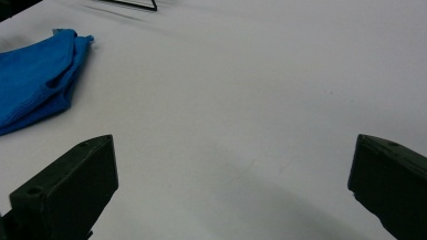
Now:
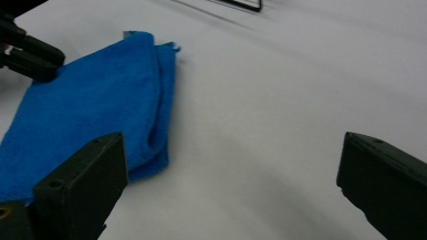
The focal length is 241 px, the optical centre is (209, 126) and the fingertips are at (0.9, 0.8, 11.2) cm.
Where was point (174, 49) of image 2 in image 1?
[89, 39]
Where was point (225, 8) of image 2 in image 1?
[128, 10]
